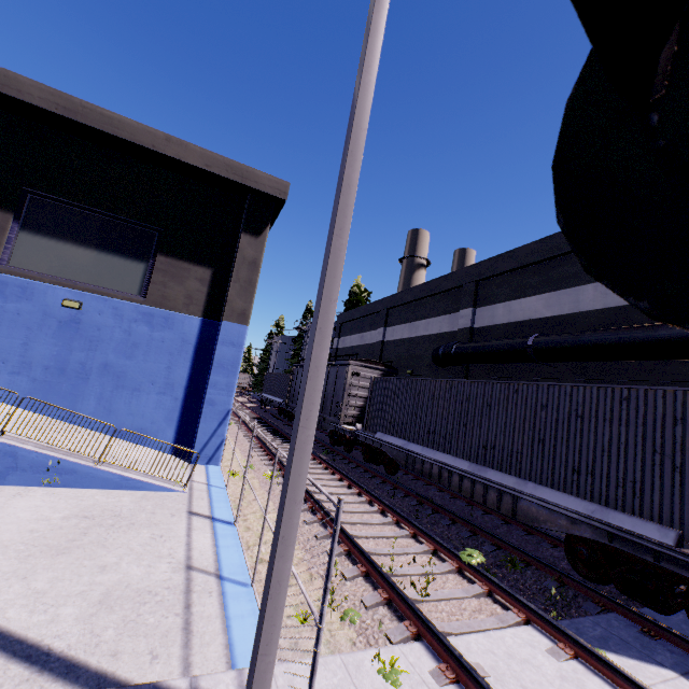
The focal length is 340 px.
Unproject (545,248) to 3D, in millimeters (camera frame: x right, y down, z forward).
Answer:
(8433, -4047, 14469)

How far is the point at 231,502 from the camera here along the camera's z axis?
8.88m

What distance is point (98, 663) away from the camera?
3.56 m

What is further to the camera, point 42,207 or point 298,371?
point 298,371

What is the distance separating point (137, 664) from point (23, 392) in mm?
10334

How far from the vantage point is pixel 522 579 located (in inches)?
280

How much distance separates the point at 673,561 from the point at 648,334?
6166 mm

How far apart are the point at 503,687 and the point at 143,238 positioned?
14.3 m

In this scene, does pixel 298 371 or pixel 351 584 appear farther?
pixel 298 371

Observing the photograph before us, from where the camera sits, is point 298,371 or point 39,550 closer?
point 39,550

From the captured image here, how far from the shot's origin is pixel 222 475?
36.0 feet

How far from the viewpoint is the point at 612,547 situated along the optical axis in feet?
21.2

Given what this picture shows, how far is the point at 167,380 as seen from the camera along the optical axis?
39.4ft

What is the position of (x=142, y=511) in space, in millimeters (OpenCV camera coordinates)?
(-4294, 3561, 7328)

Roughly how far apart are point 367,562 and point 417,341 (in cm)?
1682

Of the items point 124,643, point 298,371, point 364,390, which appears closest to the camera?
point 124,643

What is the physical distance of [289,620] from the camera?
4.76m

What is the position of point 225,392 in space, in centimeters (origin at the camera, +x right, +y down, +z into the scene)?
(-424, 171, 1227)

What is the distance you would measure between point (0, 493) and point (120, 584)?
4.49 metres

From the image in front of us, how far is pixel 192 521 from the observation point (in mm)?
7258

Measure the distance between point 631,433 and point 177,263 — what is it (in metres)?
13.7

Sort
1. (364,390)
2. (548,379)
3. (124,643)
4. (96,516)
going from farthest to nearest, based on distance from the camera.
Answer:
(364,390) → (548,379) → (96,516) → (124,643)

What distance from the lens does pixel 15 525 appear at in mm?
5938
